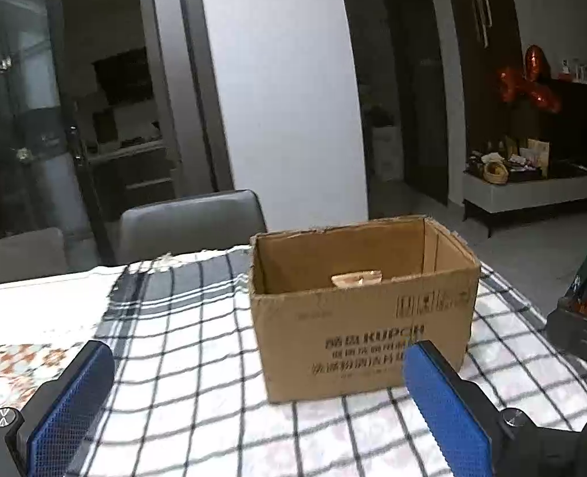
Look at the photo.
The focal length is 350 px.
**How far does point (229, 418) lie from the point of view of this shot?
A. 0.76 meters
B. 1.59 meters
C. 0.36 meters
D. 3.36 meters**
C

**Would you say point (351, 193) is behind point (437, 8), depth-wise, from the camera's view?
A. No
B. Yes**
A

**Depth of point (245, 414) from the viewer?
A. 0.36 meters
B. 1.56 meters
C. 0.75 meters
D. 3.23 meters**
A

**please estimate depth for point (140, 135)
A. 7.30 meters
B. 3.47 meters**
B

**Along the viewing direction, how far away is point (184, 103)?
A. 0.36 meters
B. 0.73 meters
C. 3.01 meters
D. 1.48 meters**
D

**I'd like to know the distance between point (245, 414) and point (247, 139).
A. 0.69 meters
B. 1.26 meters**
B

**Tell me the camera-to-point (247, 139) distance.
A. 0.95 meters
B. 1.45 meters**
B

